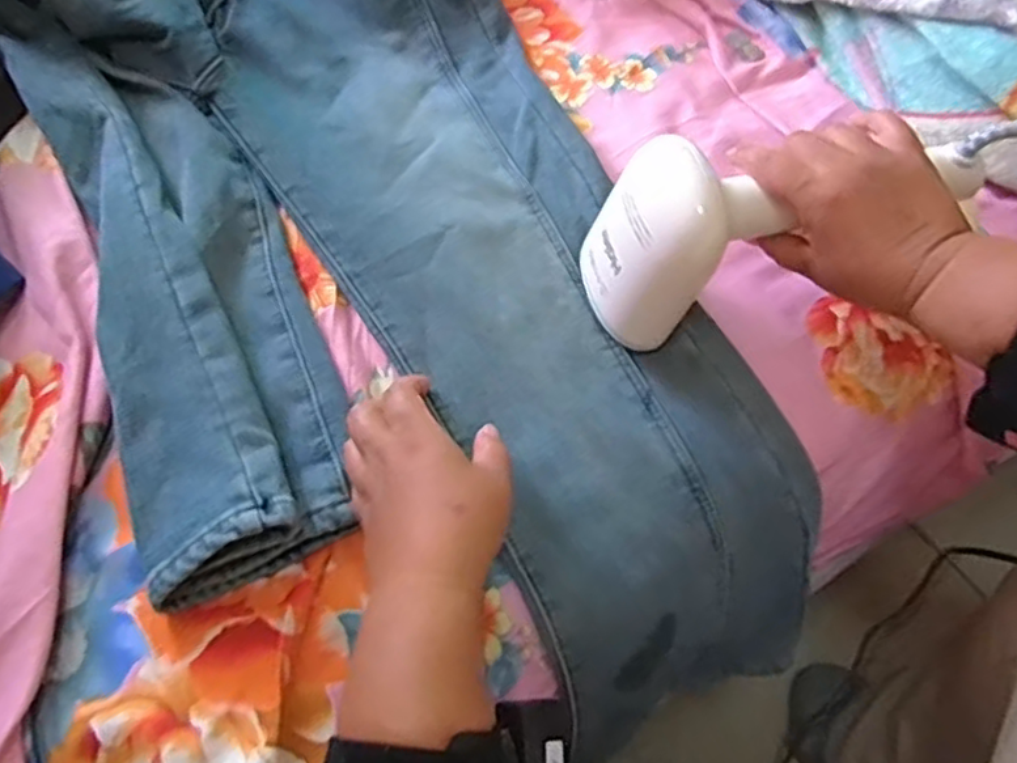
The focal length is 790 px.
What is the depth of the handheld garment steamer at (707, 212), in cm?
51.0
